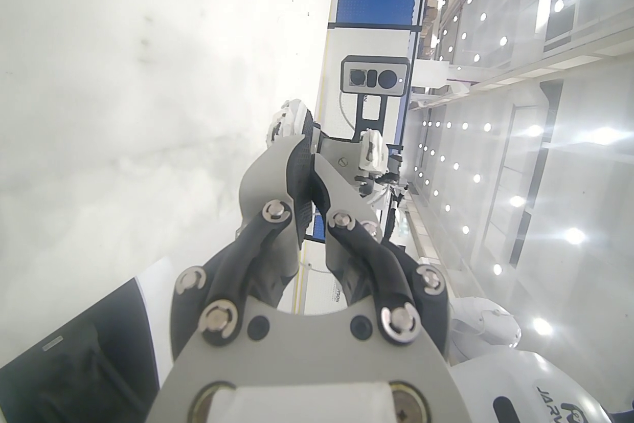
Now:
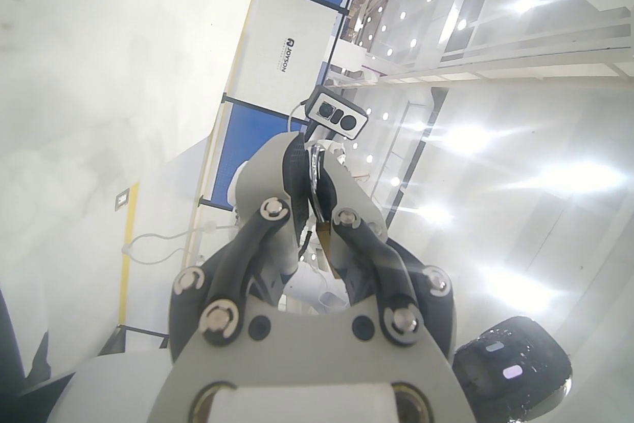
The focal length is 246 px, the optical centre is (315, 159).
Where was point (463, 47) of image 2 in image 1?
[568, 29]
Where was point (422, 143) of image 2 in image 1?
[543, 150]
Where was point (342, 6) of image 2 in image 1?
[413, 24]
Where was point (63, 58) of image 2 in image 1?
[186, 74]
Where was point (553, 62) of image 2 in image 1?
out of view
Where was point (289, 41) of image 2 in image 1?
hidden
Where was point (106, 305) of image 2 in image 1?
hidden
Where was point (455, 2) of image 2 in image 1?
out of view
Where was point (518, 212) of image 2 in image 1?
out of view
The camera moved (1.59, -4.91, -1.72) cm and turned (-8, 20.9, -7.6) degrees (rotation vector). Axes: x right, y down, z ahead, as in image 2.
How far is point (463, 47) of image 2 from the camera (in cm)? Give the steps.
Match in image 1: (568, 29)
Lens distortion: too large to triangulate
Depth ≈ 439.6 cm
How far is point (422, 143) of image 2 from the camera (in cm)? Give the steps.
Match in image 1: (543, 150)
Lens distortion: too large to triangulate
Depth ≈ 529.0 cm
